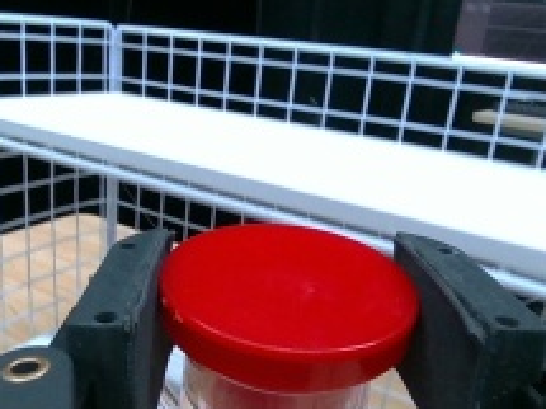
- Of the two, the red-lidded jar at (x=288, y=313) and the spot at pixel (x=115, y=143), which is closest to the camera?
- The red-lidded jar at (x=288, y=313)
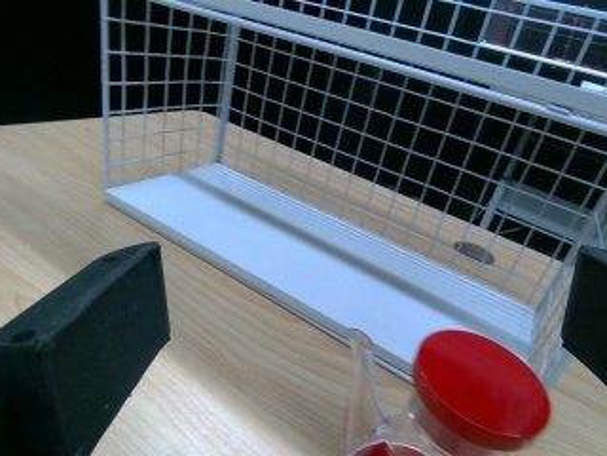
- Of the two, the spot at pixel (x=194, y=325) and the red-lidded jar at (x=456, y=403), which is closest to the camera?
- The red-lidded jar at (x=456, y=403)
